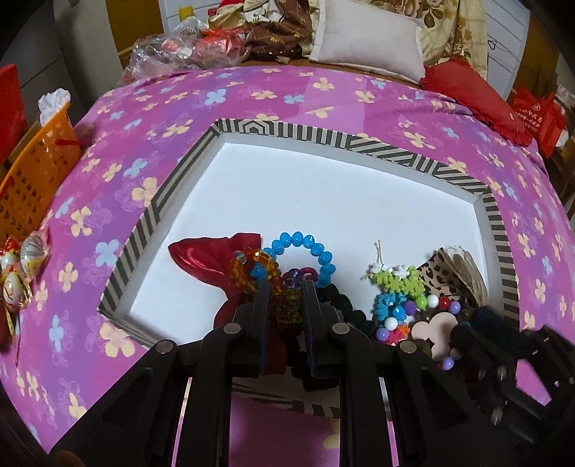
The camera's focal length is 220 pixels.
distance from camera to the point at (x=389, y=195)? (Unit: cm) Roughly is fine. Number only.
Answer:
20
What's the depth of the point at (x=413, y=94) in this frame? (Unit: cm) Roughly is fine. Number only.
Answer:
35
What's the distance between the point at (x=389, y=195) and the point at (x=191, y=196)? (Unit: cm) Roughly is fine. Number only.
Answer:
20
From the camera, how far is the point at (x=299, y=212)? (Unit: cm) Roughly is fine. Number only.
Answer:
19
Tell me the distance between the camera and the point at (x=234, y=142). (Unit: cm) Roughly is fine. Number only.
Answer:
24
